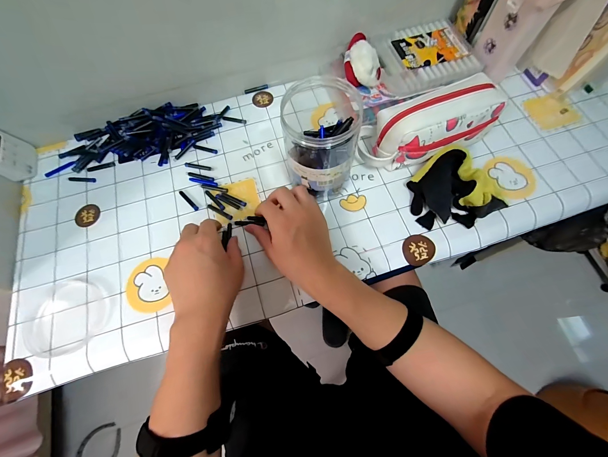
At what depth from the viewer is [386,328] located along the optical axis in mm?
329

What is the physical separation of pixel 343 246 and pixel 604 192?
1.425 feet

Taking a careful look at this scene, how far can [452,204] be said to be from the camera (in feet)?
1.35

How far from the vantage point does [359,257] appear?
398mm

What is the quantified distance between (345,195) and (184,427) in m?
0.36

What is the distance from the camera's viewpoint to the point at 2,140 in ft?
1.49

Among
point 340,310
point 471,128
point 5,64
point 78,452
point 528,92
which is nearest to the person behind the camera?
point 340,310

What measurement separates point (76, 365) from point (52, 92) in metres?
0.49

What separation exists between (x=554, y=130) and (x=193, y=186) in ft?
2.08

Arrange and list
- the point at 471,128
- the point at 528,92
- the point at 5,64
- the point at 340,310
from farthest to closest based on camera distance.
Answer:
the point at 528,92, the point at 5,64, the point at 471,128, the point at 340,310

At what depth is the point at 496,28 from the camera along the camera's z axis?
1.437 feet

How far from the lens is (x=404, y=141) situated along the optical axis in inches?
15.20

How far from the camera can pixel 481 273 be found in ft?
4.01

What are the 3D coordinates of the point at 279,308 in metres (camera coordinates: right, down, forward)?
(-0.036, 0.116, 0.386)

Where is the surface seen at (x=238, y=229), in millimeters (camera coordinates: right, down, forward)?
(-103, 1, 419)

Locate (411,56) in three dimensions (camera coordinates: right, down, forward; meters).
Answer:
(0.193, -0.308, 0.478)

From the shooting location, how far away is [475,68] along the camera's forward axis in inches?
18.40

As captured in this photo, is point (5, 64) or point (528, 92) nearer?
point (5, 64)

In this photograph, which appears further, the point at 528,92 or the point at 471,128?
the point at 528,92

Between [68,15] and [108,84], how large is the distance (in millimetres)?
112

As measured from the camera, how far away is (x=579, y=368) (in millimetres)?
1116

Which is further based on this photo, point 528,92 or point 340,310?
point 528,92

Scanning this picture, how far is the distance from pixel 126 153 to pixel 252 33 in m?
0.33
